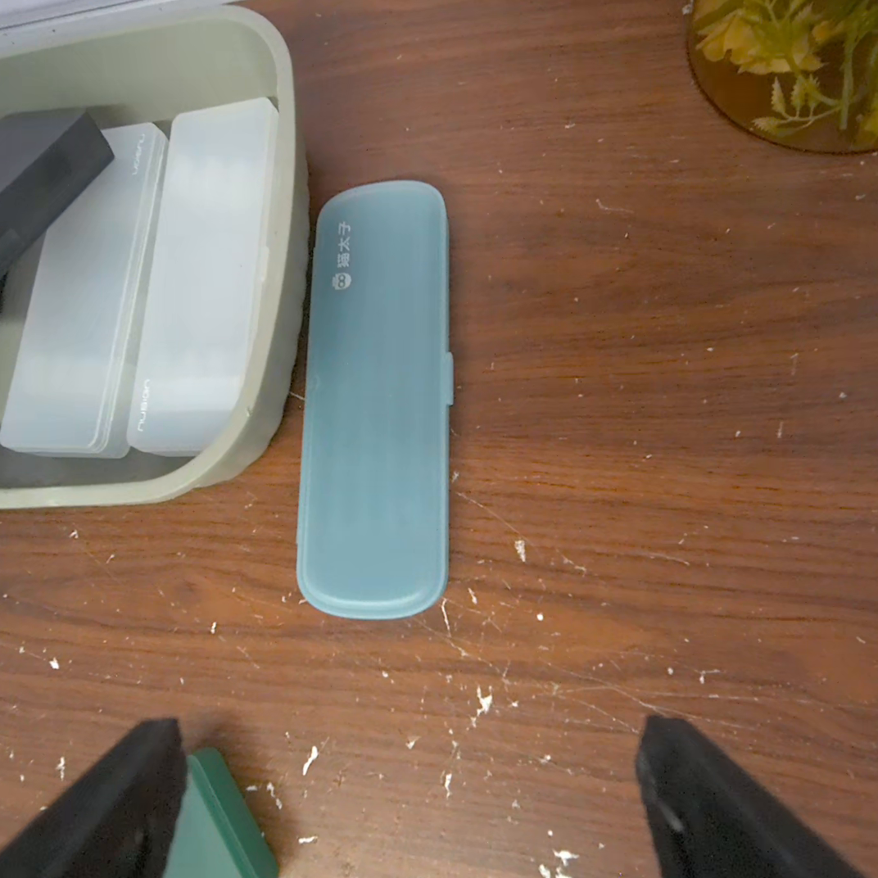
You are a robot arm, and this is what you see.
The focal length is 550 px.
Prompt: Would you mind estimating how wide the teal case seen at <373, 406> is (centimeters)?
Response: ~7.7 cm

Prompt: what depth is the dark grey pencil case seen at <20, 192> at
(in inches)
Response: ~12.8 in

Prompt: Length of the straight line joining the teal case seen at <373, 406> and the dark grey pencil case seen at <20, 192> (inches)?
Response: ~9.6 in

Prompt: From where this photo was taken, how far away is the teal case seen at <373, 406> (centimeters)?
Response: ~28.2 cm

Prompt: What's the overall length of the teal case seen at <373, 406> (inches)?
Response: ~8.6 in

